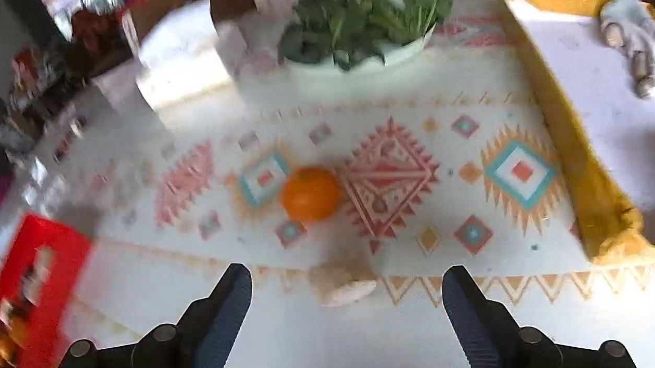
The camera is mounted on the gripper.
I'm wondering whether the orange at 311,194 is less wide than 0.65in. Answer: no
nearer the camera? the orange at 311,194 or the yellow tray at 611,225 Answer: the yellow tray
